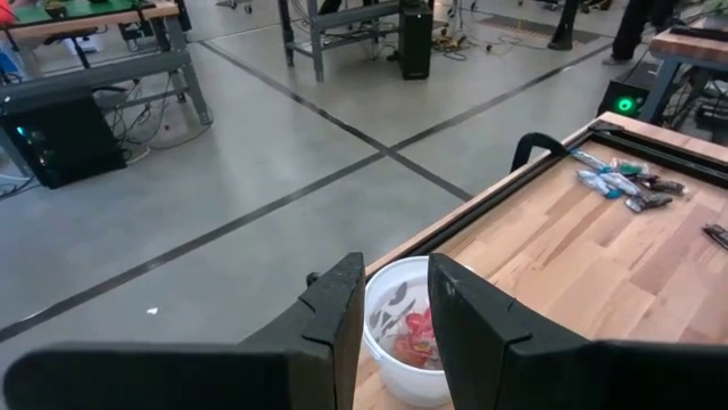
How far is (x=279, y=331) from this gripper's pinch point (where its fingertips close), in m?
0.05

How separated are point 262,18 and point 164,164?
3.76m

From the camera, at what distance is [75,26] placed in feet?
7.05

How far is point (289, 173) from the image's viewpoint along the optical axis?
2.38m

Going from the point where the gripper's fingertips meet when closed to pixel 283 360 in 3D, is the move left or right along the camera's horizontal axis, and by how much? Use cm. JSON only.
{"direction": "left", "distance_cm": 1.8}

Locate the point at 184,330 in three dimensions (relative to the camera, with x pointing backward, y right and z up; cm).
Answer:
(-149.3, -74.1, -50.2)

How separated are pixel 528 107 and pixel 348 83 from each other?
1.62 m

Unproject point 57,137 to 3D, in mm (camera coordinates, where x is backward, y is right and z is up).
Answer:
(-2196, -1863, 426)

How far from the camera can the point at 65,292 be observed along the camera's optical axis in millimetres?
1670

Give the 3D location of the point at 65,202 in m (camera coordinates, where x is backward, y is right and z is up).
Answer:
(-2.208, -1.825, 0.034)

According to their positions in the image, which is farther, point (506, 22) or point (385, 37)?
point (506, 22)

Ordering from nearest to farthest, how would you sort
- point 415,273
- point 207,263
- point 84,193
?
point 415,273 → point 207,263 → point 84,193

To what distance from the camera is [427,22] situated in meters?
3.27

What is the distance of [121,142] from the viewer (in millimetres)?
2689

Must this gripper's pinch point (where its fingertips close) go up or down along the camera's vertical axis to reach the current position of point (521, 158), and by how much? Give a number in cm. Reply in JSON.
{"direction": "up", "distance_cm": 13.5}

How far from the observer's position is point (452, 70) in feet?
12.17

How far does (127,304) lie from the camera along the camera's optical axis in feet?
5.27

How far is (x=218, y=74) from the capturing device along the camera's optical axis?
379.1 cm

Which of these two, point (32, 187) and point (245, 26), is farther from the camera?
point (245, 26)

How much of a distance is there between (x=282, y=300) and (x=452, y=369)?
160.7cm

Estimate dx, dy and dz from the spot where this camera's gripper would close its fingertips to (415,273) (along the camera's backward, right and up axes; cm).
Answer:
(-35.1, 5.2, -6.3)

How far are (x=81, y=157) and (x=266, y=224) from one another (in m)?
1.39

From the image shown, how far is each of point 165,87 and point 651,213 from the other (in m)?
3.45

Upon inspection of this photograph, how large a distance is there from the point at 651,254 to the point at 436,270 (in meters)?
0.67

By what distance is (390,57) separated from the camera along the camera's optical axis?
13.158 feet

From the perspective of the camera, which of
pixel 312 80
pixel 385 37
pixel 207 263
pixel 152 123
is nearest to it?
pixel 207 263

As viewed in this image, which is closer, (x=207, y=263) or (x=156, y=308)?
(x=156, y=308)
